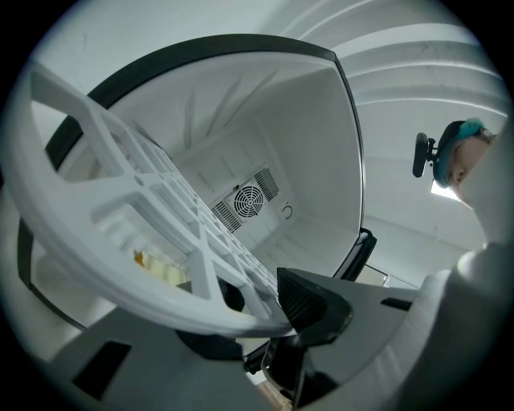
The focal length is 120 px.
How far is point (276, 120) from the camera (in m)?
0.222
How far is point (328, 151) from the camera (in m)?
0.192
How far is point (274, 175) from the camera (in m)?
0.328
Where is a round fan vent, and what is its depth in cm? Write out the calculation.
Pixel: (249, 200)
Opposite edges: (237, 212), (260, 190)
Apparent span = sqrt((260 - 237)^2 + (212 - 190)^2) = 32 px
Actual span ≈ 8.2 cm
Distance = focal length * actual span / apparent span = 120 * 8.2 / 32 = 30.7 cm
